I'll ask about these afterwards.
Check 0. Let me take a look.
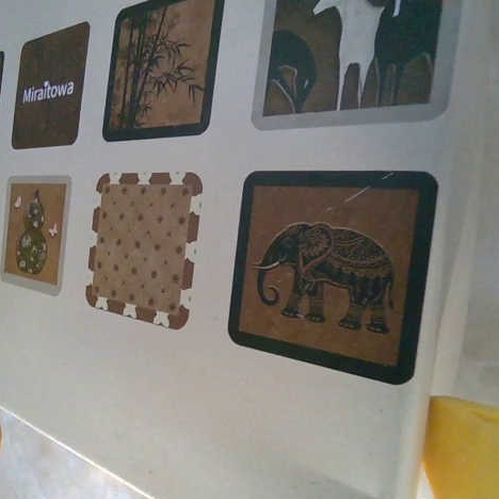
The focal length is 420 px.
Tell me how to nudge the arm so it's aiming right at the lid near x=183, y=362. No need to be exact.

It needs 6 mm to the left and 5 mm up.

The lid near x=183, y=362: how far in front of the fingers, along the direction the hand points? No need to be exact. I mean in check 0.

13 mm in the pointing direction.

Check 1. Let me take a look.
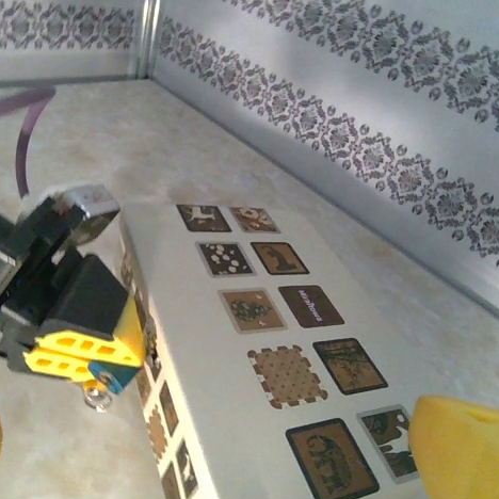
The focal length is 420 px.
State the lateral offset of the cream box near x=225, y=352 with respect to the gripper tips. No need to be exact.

I'd say 13 mm to the right.

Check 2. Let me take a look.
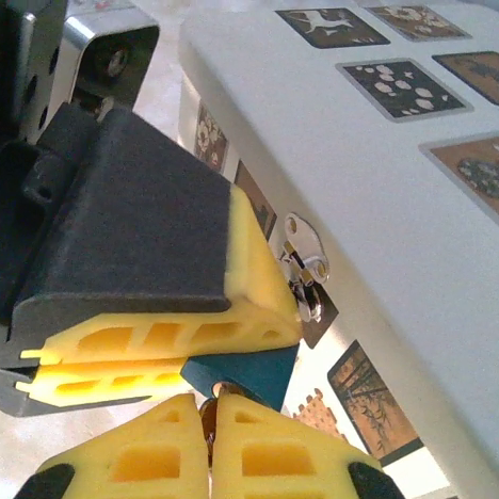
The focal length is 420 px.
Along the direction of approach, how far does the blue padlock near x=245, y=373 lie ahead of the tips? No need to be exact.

7 mm from the fingertips.

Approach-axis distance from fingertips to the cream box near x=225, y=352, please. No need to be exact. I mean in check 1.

136 mm along the approach axis.

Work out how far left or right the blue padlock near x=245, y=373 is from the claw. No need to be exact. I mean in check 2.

Something like 9 mm to the right.

